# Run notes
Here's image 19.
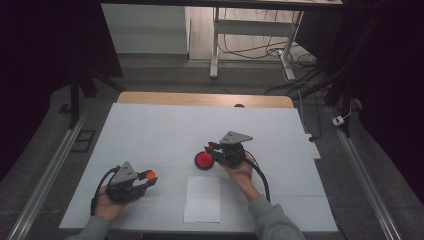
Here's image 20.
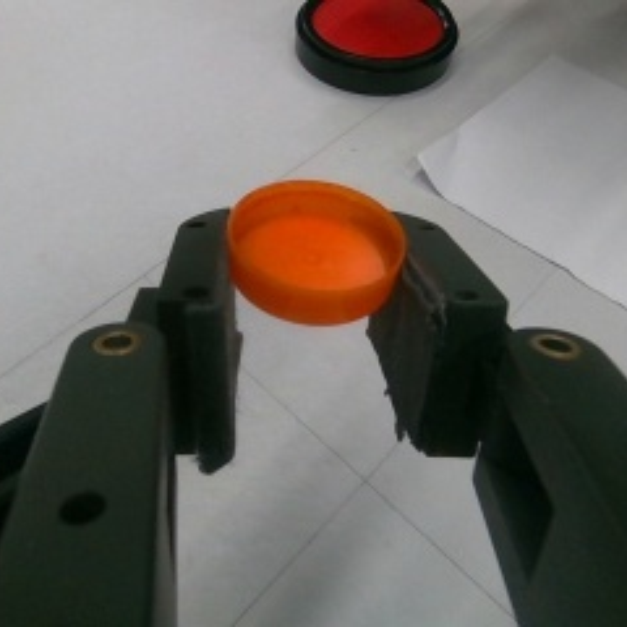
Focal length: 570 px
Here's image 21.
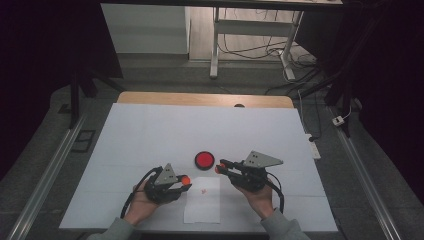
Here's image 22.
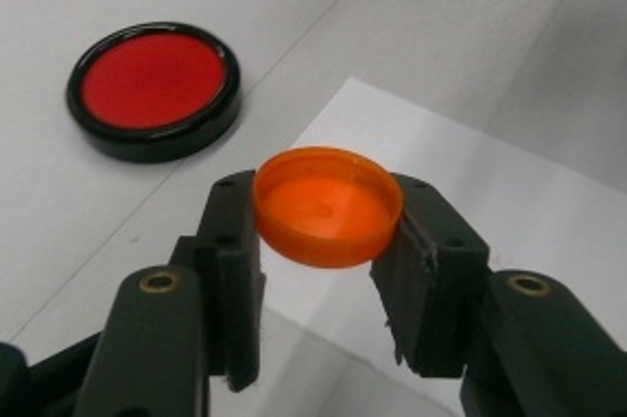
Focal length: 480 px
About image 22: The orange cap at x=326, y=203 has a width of 2.3 cm.
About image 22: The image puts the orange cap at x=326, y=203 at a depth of 7.7 cm.
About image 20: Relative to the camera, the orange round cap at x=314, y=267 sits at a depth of 10.4 cm.
